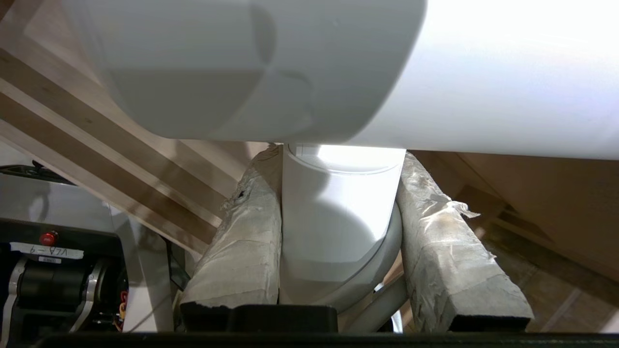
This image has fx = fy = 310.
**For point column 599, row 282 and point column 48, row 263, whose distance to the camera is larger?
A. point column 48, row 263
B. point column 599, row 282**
A.

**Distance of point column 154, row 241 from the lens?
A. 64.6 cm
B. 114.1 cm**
A.

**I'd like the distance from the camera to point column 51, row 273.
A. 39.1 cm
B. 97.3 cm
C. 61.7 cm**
C.

